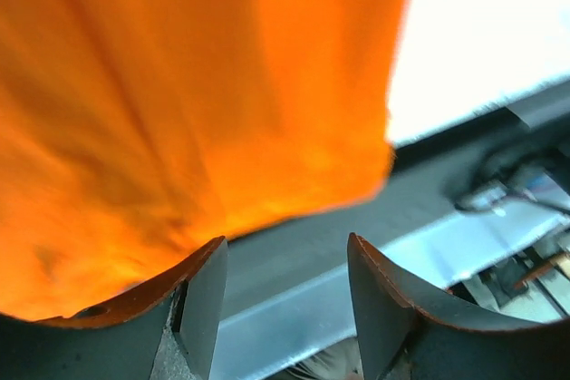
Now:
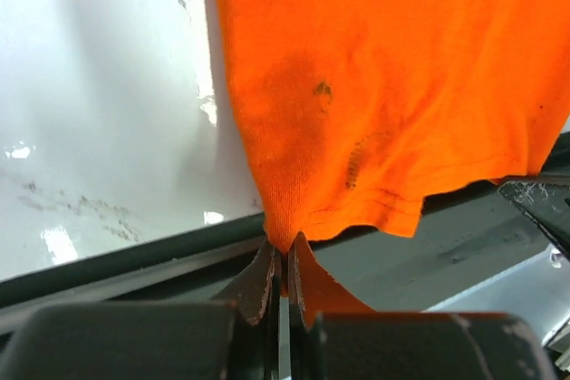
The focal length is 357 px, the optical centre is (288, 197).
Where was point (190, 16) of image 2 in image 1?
out of view
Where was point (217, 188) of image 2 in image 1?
out of view
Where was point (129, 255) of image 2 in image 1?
out of view
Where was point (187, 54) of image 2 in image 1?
out of view
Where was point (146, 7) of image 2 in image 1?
out of view
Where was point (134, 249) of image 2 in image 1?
out of view
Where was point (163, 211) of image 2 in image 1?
out of view
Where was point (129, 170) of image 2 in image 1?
out of view
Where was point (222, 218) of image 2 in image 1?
out of view
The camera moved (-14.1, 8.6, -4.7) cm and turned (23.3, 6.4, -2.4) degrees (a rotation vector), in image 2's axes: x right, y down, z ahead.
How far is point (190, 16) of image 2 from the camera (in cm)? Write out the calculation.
In image 1: out of view, so can't triangulate
Depth ≈ 9.8 cm
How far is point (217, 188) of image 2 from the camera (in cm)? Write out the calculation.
In image 1: out of view, so can't triangulate
Depth ≈ 13.5 cm
